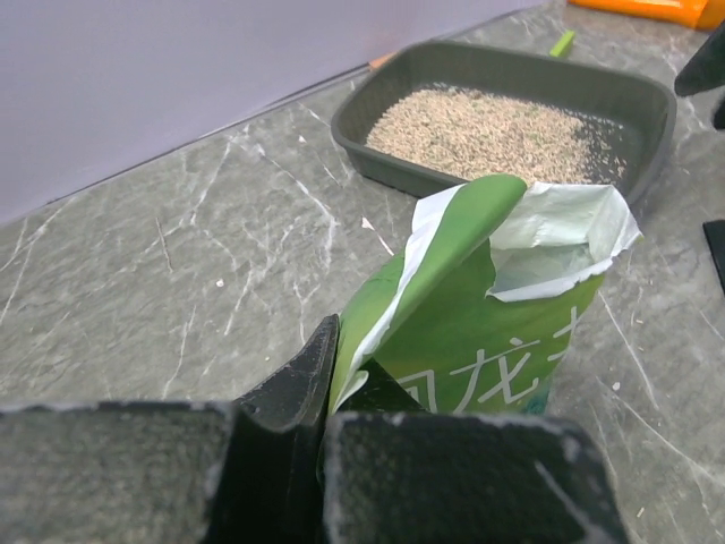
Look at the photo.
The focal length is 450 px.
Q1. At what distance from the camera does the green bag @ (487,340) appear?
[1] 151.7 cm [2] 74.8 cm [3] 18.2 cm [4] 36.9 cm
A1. [3]

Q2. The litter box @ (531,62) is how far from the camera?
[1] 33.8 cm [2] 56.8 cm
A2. [2]

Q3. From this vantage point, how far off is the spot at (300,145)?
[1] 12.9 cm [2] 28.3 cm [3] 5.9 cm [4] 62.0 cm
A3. [4]

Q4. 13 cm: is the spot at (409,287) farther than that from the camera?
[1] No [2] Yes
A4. [1]

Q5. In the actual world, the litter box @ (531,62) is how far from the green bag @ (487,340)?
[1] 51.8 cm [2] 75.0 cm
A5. [1]

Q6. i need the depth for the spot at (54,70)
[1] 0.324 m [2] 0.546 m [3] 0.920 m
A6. [2]

